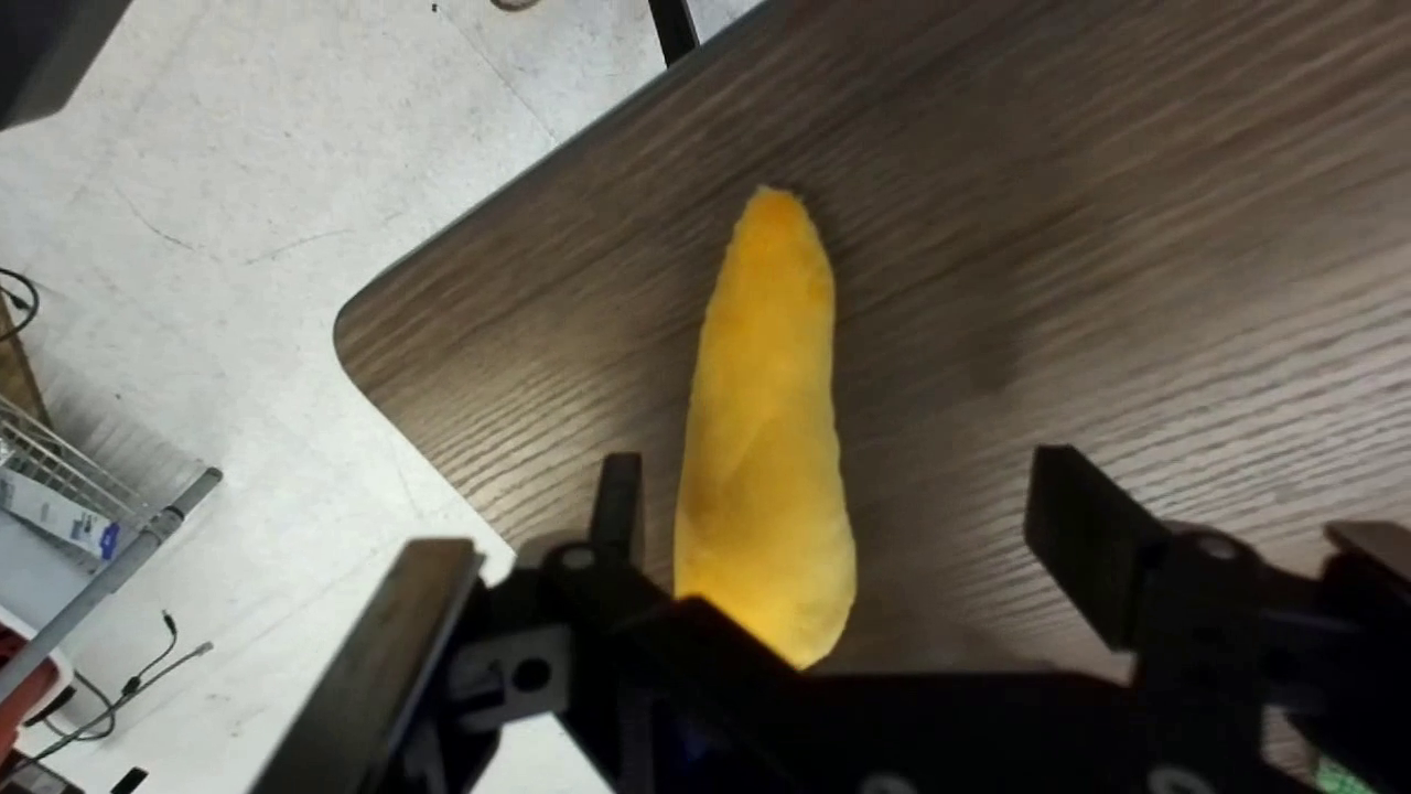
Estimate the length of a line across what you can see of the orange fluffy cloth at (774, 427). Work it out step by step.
Actual size ~ 3.0 cm
Edges: (687, 427), (833, 427)
Apparent size = 833 - 687 = 146 px
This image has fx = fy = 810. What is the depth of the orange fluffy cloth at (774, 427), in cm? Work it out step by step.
Distance = focal length * actual size / apparent size = 810 * 3.0 / 146 = 16.6 cm
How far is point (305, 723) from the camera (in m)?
0.085
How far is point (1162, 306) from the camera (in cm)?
16.5
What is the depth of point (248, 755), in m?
1.710
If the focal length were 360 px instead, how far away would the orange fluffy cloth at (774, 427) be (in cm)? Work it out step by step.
Distance = focal length * actual size / apparent size = 360 * 3.0 / 146 = 7.4 cm
